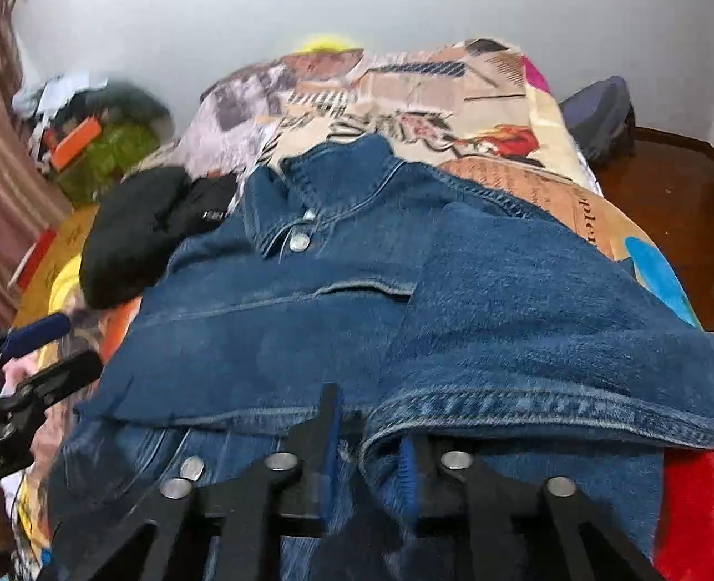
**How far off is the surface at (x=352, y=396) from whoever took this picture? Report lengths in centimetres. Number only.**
14.7

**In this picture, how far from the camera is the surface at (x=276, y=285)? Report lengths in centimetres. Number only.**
25.9

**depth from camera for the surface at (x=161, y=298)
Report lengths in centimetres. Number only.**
32.8

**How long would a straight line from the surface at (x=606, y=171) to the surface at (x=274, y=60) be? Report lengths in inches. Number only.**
51.3

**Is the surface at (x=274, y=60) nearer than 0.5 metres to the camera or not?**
No

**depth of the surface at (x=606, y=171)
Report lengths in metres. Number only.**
1.092

